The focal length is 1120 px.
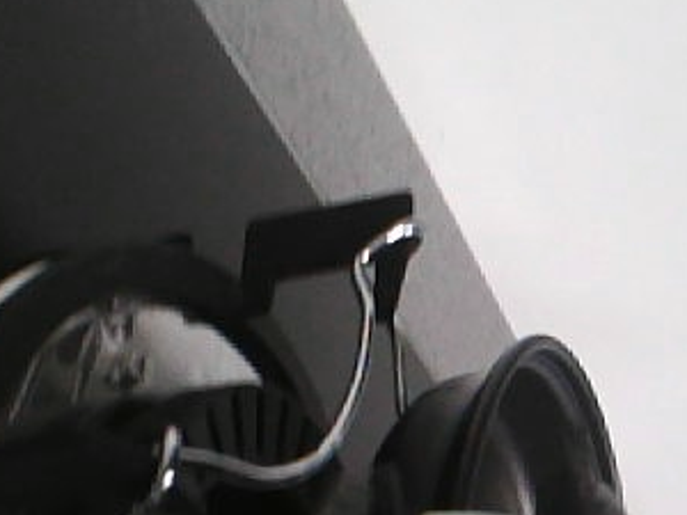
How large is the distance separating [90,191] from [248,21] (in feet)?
0.376

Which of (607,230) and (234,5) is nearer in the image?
(234,5)

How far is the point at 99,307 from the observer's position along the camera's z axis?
25.6 centimetres

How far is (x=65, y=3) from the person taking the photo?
0.291 metres

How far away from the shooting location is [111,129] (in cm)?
29.8

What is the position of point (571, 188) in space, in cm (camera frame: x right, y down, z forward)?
(10.4, -3.2, 50.8)

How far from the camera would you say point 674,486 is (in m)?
0.679

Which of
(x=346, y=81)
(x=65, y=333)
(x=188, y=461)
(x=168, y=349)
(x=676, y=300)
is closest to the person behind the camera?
(x=188, y=461)

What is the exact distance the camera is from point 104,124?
29.5cm

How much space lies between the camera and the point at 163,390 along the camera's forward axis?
0.266 m

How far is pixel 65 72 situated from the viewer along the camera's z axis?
0.938 feet

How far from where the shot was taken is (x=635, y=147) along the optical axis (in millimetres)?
482

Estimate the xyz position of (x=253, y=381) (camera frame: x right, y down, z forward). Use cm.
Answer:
(-2.4, 3.3, 30.1)

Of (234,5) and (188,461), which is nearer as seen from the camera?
(188,461)

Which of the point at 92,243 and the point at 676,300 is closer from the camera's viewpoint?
the point at 92,243

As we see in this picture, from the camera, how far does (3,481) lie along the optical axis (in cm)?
17.8

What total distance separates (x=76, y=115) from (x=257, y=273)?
0.059 meters

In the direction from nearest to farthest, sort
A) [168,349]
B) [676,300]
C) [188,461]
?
1. [188,461]
2. [168,349]
3. [676,300]

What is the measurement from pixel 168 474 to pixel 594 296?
0.397 m

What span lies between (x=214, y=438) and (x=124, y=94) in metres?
0.101

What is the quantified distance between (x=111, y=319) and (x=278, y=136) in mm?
133

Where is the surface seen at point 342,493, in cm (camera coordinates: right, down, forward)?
(0.0, 2.5, 12.0)

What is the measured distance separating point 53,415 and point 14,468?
0.203ft
